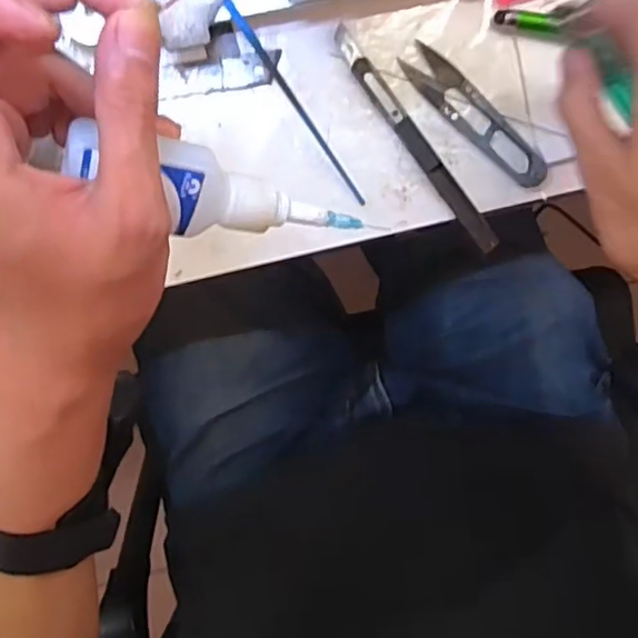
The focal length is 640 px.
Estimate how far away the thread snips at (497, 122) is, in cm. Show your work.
Opposite edges: (415, 44), (546, 176)
Physical span across the view ≈ 10.5 cm
Span in pixels = √((546 - 415)² + (176 - 44)²) = 186 px
Distance = focal length · physical span / span in pixels = 640 · 10.5 / 186 = 36.1 cm
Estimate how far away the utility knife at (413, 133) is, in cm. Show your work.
Opposite edges: (335, 32), (493, 249)
Physical span across the view ≈ 15.0 cm
Span in pixels = √((493 - 335)² + (249 - 32)²) = 268 px
Distance = focal length · physical span / span in pixels = 640 · 15.0 / 268 = 35.8 cm
